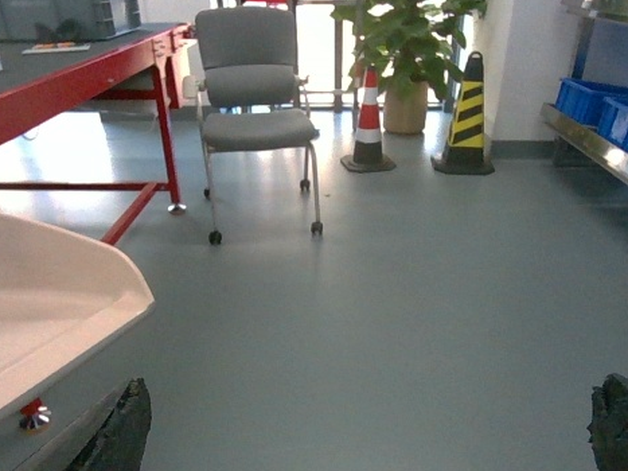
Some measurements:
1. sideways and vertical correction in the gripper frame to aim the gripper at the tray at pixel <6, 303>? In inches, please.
Left by 7.5 inches; down by 3.9 inches.
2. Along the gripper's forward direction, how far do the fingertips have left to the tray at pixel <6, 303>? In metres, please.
0.181 metres.
